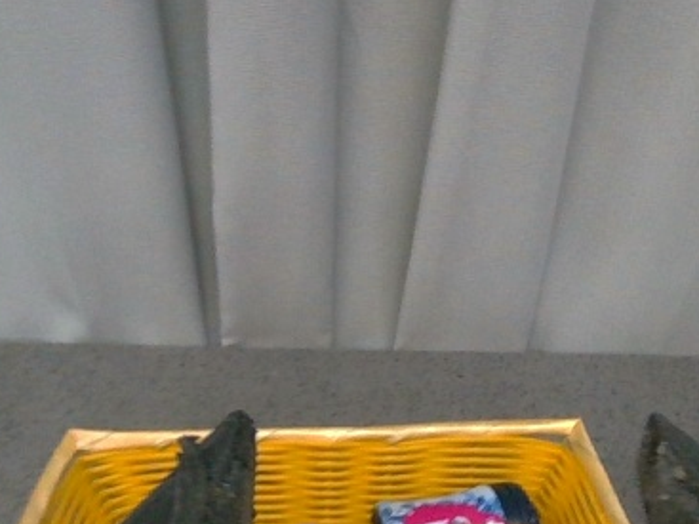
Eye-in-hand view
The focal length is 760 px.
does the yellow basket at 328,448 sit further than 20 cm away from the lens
Yes.
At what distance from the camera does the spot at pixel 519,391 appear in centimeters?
I'd estimate 52.6 cm.
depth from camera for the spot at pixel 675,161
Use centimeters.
Approximately 47.4 cm.
